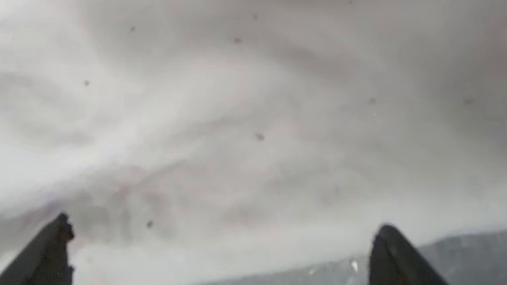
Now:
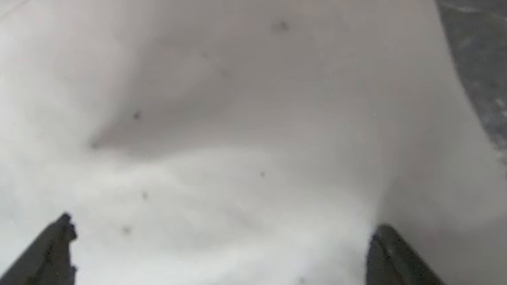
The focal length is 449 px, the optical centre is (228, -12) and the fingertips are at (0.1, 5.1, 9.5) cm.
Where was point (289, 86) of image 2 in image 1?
out of view
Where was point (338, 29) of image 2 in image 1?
out of view
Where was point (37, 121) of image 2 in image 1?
out of view
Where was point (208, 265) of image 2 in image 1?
[299, 72]
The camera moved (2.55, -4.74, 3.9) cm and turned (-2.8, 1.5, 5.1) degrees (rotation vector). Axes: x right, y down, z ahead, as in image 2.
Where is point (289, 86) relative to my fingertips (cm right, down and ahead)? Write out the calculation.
In image 1: out of view, so can't triangulate
Estimated depth ≈ 10.5 cm
Right of the camera ≈ 1.4 cm
Down from the camera ≈ 2.1 cm
Offset = (right, down, depth) - fingertips = (1.4, 2.1, 10.5) - (0.1, 5.1, 9.5) = (1.3, -3.0, 1.0) cm
Would closing now pinch that exact spot? no
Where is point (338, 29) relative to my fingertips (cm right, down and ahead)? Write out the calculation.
In image 1: out of view, so can't triangulate
Estimated depth ≈ 10.0 cm
Right of the camera = (x - centre x) · depth / focal length = (338 - 228) · 10.0 / 449 = 2.4 cm
Down from the camera = (y - centre y) · depth / focal length = (29 - (-12)) · 10.0 / 449 = 0.9 cm
Offset = (right, down, depth) - fingertips = (2.4, 0.9, 10.0) - (0.1, 5.1, 9.5) = (2.3, -4.2, 0.5) cm
Would closing now pinch that exact spot? no
